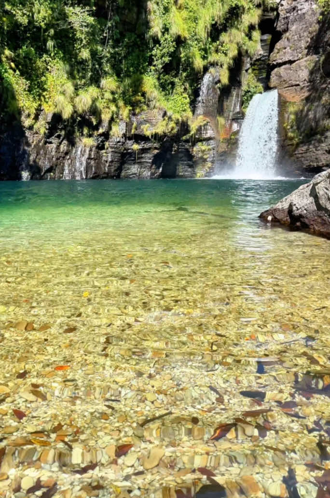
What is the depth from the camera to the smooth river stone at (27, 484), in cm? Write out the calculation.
Edges: (21, 481), (35, 480)
Physical size across the view ≈ 5.9 cm
Size in the image = √((35 − 21)² + (481 − 480)²) = 14 px
Focal length ≈ 370 px
Distance = focal length × physical size / size in the image = 370 × 5.9 / 14 = 155.9 cm
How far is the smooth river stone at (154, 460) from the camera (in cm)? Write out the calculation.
Edges: (158, 447), (146, 469)
Physical size across the view ≈ 11.2 cm
Size in the image = √((158 − 146)² + (469 − 447)²) = 25 px
Distance = focal length × physical size / size in the image = 370 × 11.2 / 25 = 165.8 cm
